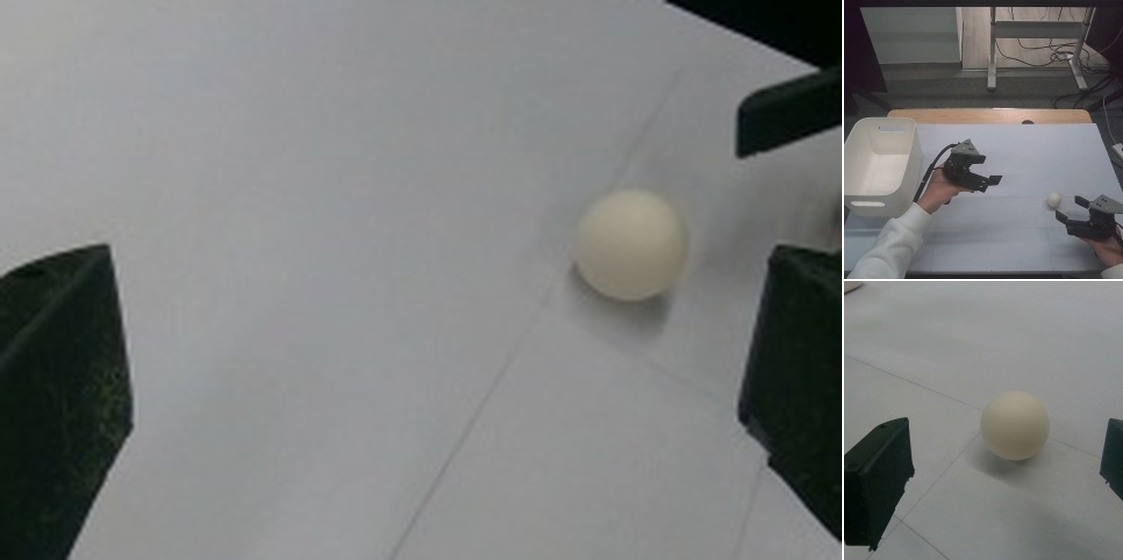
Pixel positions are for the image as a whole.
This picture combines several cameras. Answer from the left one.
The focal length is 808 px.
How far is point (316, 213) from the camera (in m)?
0.303
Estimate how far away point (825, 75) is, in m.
0.289
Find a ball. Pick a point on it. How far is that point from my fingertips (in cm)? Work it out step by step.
Where the fingertips would meet: pixel (420, 329), depth ≈ 10.8 cm
Ball: pixel (635, 250), depth ≈ 27.8 cm
Forward = object depth − fingertip depth = 27.8 − 10.8 = 17.0 cm
Right of the fingertips ≈ 8.2 cm
Down from the fingertips ≈ -3.5 cm
Distance = √(forward² + right² + down²) = √(17.0² + 8.2² + (-3.5)²) = 19.2 cm
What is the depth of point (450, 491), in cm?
24.7
